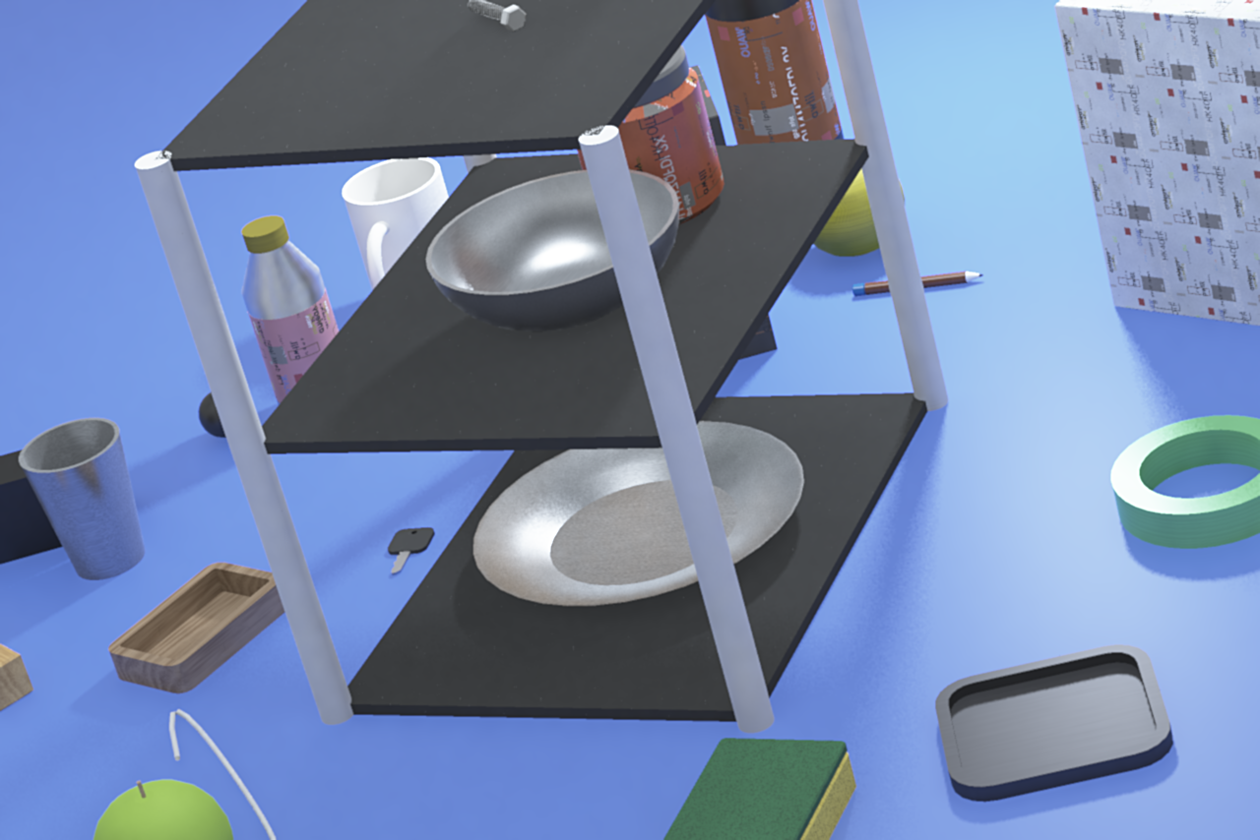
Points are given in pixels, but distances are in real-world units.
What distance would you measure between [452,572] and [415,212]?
1.255ft

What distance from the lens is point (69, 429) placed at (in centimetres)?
240.4

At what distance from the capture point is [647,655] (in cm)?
214.3

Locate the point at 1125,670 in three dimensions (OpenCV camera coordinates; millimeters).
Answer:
(273, 138, 2021)

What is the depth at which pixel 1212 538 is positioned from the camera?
6.926 ft

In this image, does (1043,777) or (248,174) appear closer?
(1043,777)

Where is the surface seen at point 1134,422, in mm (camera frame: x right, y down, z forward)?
(310, 2, 2257)

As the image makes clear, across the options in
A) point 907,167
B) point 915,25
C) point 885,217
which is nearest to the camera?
point 885,217

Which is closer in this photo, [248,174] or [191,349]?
[191,349]

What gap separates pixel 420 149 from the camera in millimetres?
1940

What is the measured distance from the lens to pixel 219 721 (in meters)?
2.21

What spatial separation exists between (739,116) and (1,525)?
0.60 m

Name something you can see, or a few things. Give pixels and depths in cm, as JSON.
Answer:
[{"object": "key", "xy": [409, 545], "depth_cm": 233.4}, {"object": "pen", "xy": [926, 279], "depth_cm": 247.1}]

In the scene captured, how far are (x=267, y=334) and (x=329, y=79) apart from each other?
46.6 centimetres

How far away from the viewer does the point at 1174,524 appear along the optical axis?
211.3cm

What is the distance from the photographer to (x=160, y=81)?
123.72 inches

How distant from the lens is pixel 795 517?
7.345 feet

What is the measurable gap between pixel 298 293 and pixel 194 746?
40.0cm
